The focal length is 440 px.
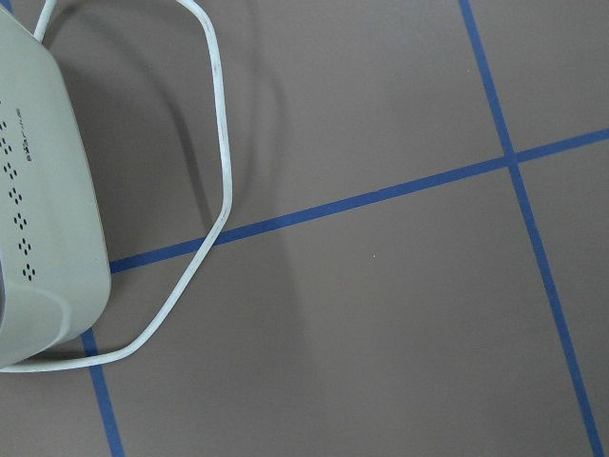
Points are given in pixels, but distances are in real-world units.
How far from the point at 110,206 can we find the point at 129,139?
5.9cm

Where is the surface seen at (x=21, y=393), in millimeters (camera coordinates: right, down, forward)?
(-229, 132, 355)

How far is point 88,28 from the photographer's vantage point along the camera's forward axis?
1.245 ft

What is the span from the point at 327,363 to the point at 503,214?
210 millimetres

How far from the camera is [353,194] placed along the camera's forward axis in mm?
394

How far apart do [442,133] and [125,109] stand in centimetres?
28.3

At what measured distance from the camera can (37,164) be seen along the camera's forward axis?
26.0 centimetres

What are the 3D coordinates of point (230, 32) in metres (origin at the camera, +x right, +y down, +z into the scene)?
(-0.066, -0.175, 0.392)

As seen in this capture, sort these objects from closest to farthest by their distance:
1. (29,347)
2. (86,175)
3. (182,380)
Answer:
(29,347)
(86,175)
(182,380)

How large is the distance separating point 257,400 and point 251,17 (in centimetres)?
33.5

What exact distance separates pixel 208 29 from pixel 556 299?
1.241 feet

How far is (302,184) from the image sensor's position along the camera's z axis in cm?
39.0

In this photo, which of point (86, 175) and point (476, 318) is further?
point (476, 318)

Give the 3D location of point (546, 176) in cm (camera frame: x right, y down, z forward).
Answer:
(22.7, -5.0, 41.4)

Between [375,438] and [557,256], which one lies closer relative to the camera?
[375,438]

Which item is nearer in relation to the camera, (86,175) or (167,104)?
(86,175)

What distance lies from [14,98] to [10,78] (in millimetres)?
14

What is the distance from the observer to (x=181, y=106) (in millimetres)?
383

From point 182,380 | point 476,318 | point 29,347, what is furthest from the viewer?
point 476,318

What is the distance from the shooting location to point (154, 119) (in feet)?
1.247

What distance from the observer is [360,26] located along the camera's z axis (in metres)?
0.405

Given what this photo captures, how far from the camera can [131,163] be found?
1.233 ft

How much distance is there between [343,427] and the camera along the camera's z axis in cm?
38.0
